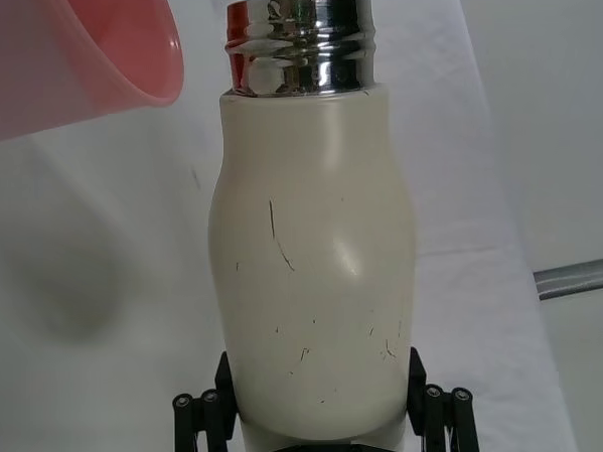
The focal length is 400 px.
i need the depth for the spot at pixel column 200, row 166
=> 33.7 cm
What depth does the camera see the spot at pixel column 268, row 107 at?
=> 10.4 cm
How far is the spot at pixel column 297, row 16 located from the spot at pixel column 200, row 166?
=> 25.2 cm
Work out how far the spot at pixel column 297, row 16 is from the camera's viewpoint.
=> 9.9 cm
Give me the range from the camera to the spot at pixel column 363, row 371.
=> 13.1 cm
What's the range from the camera to the spot at pixel column 407, row 151?
=> 50.7 cm
